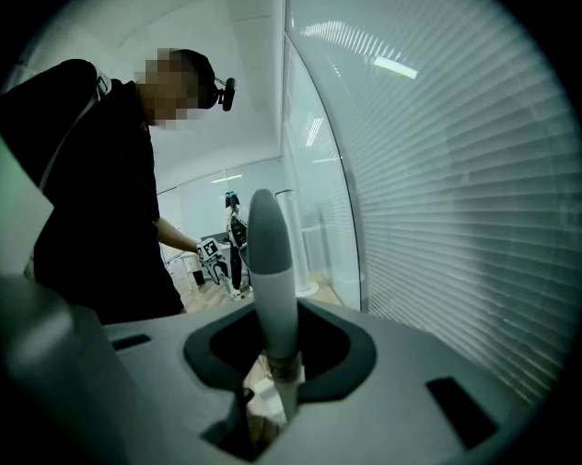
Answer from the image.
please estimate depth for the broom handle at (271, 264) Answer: It's about 8 cm away.
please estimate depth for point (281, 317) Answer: It's about 8 cm away.
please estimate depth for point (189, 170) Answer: It's about 264 cm away.
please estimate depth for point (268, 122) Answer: It's about 255 cm away.
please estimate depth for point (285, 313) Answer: It's about 8 cm away.
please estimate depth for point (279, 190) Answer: It's about 272 cm away.
